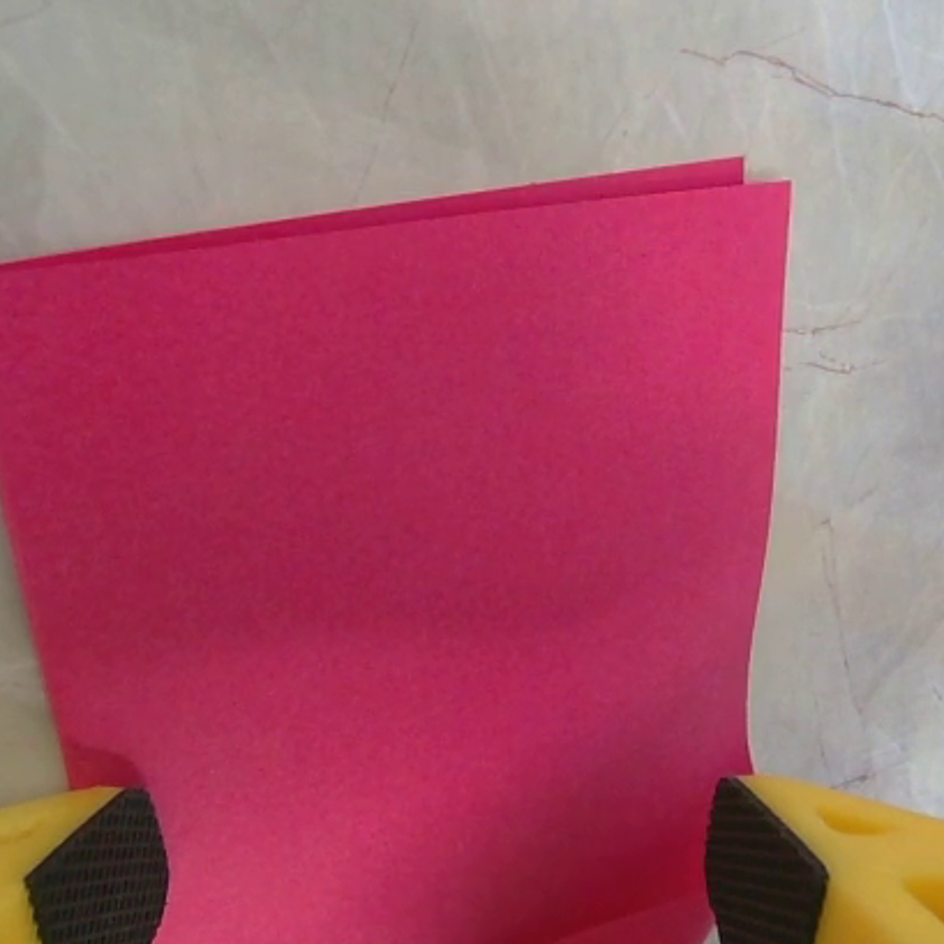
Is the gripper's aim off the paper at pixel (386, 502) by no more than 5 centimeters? yes
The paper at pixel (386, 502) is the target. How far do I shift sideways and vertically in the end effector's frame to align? left 0.4 centimeters, then up 2.8 centimeters
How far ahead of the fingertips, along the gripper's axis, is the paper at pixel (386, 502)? 1.7 centimeters
